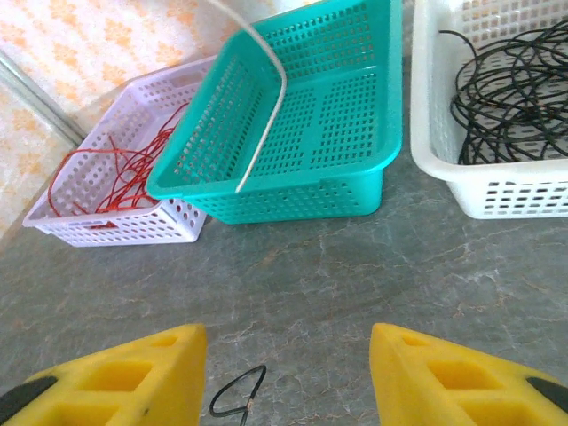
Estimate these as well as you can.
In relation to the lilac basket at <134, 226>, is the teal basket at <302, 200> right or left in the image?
Right.
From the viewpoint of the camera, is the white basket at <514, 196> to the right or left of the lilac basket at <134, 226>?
Right.
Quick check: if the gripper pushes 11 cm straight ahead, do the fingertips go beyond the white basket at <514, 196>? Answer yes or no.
No.
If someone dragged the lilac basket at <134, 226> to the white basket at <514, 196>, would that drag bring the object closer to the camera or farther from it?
Closer.
